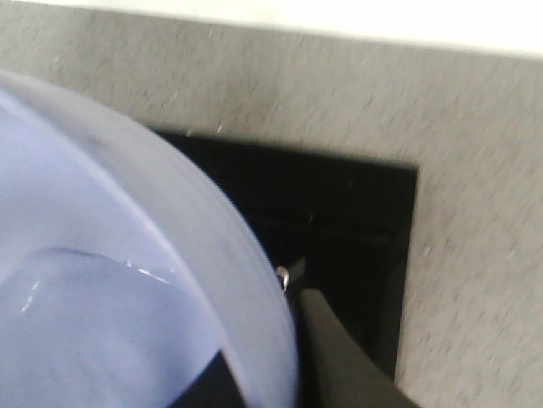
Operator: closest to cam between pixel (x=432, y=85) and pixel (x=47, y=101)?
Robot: pixel (x=47, y=101)
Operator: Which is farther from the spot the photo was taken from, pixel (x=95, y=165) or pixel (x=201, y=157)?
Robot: pixel (x=201, y=157)
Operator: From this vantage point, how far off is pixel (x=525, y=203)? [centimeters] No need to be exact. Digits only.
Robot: 34
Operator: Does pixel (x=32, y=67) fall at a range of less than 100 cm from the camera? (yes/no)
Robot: yes
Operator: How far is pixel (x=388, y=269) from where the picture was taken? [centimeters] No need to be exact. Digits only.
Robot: 33
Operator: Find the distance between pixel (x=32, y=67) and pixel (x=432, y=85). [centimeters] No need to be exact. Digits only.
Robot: 35
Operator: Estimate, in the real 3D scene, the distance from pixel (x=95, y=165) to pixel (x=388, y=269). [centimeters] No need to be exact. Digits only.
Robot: 29
